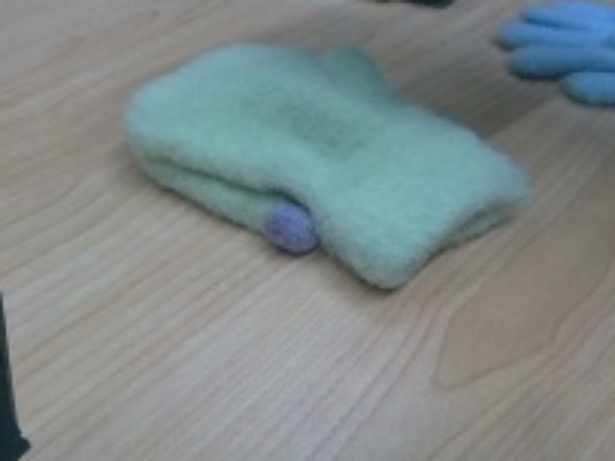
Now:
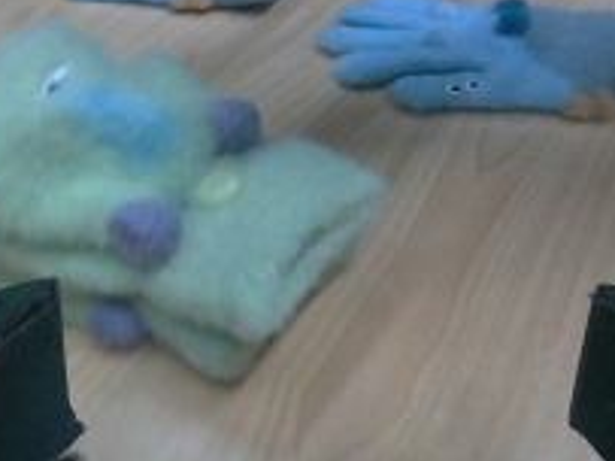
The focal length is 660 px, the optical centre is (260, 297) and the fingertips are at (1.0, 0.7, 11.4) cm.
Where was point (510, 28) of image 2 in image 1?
out of view
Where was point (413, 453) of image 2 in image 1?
[553, 382]
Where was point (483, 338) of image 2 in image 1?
out of view
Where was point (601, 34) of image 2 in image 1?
out of view
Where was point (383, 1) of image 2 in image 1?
[567, 6]
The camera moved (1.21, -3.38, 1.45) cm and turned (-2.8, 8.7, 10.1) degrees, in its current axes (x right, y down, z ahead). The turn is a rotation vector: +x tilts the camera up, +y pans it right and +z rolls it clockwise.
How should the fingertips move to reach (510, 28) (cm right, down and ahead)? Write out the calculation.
Same point in image 1: out of view, so can't triangulate
Depth by eye ≈ 25.3 cm
Right of the camera = (x - centre x) × depth / focal length = (510 - 260) × 25.3 / 660 = 9.6 cm
Down from the camera = (y - centre y) × depth / focal length = (28 - 297) × 25.3 / 660 = -10.3 cm
From the fingertips = (right, down, depth) - fingertips = (9.6, -10.3, 25.3) - (1.0, 0.7, 11.4) = (8.6, -11.0, 13.9) cm
Would the fingertips close on that exact spot? no
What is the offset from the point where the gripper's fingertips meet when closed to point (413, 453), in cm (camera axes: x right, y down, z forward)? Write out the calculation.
Same point in image 1: (553, 382)
Lens distortion: small
Corrected for the turn = (553, 382) rotated by (2.8, -8.7, -10.1) degrees = (446, 305)
Parallax in y = 305 - 453 = -148 px
Pixels from centre = 305 - 297 = 8 px
Depth = (focal length × move down - pixels from centre × move ahead) / parallax = (660 × (-3.38) - 8 × 1.45) / (-148) = (-2230.8 - 11.6) / (-148) = -2242.4 / (-148) = 15.2 cm
Right of the camera = (x - centre x) × depth / focal length = (413 - 260) × 15.2 / 660 = 3.5 cm
Down from the camera = (y - centre y) × depth / focal length = (453 - 297) × 15.2 / 660 = 3.6 cm
From the fingertips = (right, down, depth) - fingertips = (3.5, 3.6, 15.2) - (1.0, 0.7, 11.4) = (2.5, 2.9, 3.8) cm
Would the fingertips close on that exact spot? no
